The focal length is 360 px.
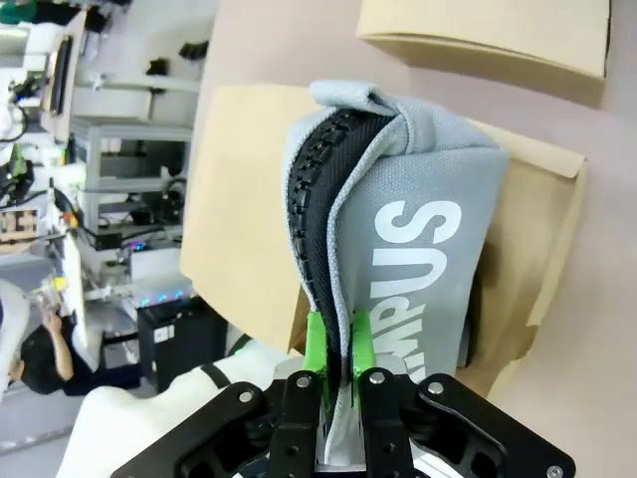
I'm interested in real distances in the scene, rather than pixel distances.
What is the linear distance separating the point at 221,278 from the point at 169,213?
177.4 cm

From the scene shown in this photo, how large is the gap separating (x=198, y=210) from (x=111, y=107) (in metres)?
3.370

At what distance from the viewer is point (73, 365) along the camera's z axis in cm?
189.7

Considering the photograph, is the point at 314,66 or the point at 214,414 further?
the point at 314,66

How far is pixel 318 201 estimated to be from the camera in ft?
0.365

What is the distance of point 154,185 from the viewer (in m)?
1.749

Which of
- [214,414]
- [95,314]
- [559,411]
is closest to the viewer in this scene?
[214,414]

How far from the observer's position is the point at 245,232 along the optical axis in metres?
0.351

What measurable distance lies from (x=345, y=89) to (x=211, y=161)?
0.309m

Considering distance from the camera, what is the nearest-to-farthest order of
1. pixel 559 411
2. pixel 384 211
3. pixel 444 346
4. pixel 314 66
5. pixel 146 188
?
pixel 384 211
pixel 444 346
pixel 559 411
pixel 314 66
pixel 146 188

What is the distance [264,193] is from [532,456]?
0.971 ft

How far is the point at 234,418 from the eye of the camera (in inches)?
3.59

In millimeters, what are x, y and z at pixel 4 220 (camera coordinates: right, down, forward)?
(-2129, -181, 1794)

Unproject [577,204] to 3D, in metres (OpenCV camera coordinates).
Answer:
(0.150, -0.025, 0.172)

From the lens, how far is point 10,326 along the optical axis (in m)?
0.378

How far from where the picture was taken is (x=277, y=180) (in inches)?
12.43

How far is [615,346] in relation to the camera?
0.216 metres

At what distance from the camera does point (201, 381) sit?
0.488m

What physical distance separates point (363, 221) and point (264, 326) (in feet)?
0.814

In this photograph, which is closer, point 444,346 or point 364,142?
point 364,142

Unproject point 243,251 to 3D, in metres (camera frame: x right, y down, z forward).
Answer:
(-0.075, 0.004, 0.356)

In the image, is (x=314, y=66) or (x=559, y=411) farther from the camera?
(x=314, y=66)

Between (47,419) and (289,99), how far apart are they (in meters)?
3.590
